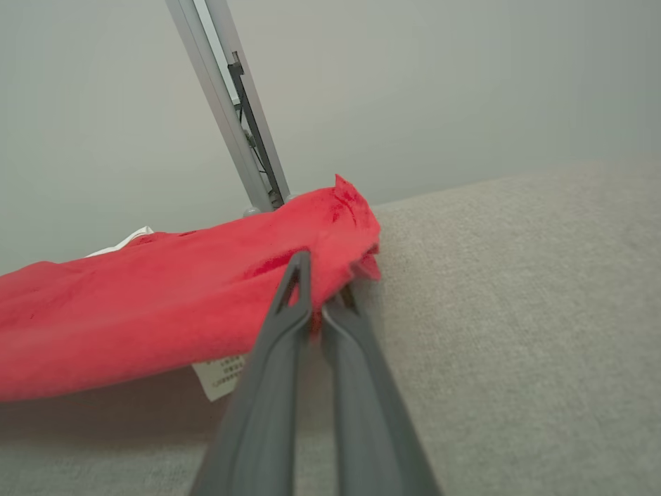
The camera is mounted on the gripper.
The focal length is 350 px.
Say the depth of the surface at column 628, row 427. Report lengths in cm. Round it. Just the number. 12
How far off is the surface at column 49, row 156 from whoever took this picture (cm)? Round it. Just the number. 58
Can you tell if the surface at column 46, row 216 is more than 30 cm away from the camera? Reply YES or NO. YES
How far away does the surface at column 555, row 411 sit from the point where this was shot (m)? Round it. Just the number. 0.13
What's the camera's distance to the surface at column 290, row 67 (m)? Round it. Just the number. 0.54
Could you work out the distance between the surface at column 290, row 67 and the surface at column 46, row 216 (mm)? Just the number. 547
